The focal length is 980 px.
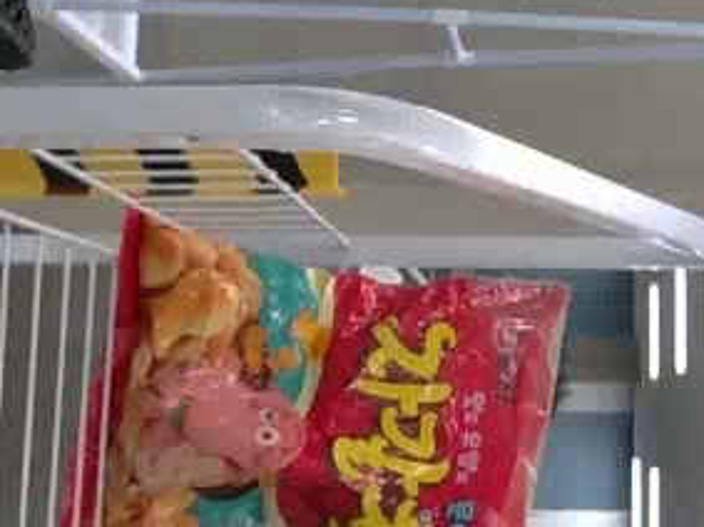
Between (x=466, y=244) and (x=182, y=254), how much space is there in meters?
0.147

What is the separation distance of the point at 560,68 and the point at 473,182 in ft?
4.209

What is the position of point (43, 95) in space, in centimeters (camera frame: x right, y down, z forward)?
(-8.9, -4.8, 29.0)

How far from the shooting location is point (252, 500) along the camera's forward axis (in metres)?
0.469

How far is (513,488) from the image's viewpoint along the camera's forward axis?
45.6 centimetres

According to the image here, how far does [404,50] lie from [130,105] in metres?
1.381

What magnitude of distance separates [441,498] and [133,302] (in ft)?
0.556

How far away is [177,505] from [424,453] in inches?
4.69

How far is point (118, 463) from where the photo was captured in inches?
17.66

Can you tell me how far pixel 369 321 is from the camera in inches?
18.52

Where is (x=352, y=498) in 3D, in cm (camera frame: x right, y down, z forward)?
(0.0, 10.4, 42.9)

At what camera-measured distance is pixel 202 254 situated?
462 millimetres

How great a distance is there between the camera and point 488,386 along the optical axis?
0.460m

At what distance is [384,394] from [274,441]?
0.055 m

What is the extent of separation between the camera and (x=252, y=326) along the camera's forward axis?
1.513 ft

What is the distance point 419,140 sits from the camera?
29.2 centimetres

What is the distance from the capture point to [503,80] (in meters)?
1.565

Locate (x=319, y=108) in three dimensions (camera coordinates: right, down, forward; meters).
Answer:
(-0.009, -0.043, 0.277)
